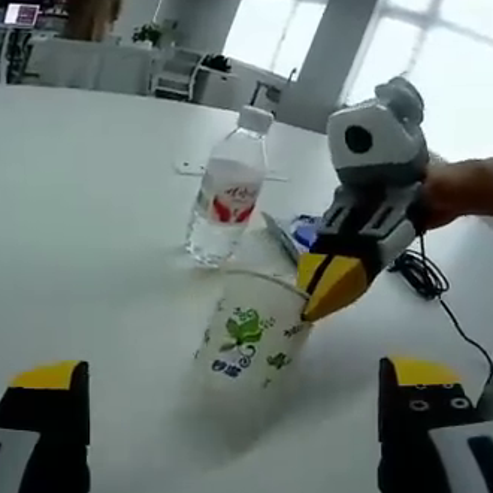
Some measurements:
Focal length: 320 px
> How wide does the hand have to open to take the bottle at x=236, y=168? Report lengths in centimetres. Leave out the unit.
5.6
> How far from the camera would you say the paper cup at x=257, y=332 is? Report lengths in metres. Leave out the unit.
0.181
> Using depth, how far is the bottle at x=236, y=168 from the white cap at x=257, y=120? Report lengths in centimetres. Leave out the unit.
4.9
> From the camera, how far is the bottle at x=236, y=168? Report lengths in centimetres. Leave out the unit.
29.2
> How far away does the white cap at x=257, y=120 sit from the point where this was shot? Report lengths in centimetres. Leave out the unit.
27.8
